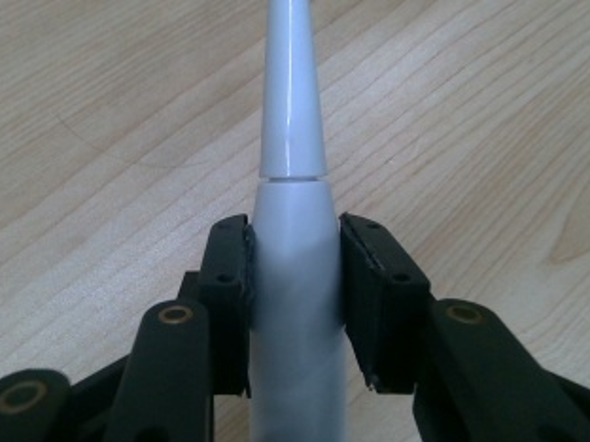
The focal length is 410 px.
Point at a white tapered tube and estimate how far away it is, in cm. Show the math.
Pixel: (292, 142)
Edge pixels: (254, 228), (337, 225)
Size in pixels = √((337 − 254)² + (228 − 225)²) = 83 px
Real size ≈ 1.9 cm
Distance = focal length × real size ÷ size in pixels = 410 × 1.9 ÷ 83 = 9.4 cm
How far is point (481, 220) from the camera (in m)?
0.146
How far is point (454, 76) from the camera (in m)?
0.153
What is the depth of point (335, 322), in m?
0.093
